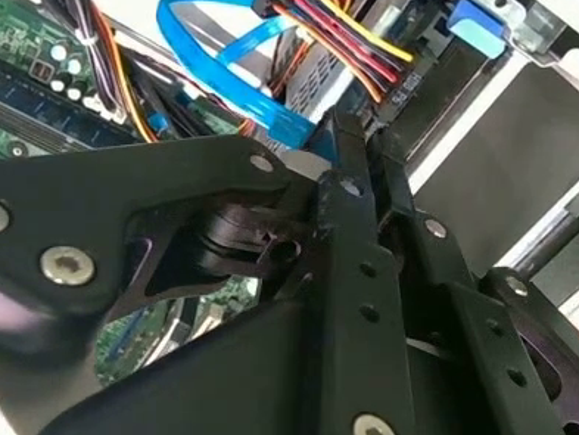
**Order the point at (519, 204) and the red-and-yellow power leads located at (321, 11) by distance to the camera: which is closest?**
red-and-yellow power leads located at (321, 11)

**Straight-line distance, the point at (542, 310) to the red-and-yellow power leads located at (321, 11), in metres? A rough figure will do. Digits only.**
0.10

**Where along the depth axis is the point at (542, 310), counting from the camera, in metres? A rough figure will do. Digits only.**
0.12

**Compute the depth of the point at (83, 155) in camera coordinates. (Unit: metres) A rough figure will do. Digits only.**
0.09

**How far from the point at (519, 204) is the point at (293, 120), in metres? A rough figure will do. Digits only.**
0.10

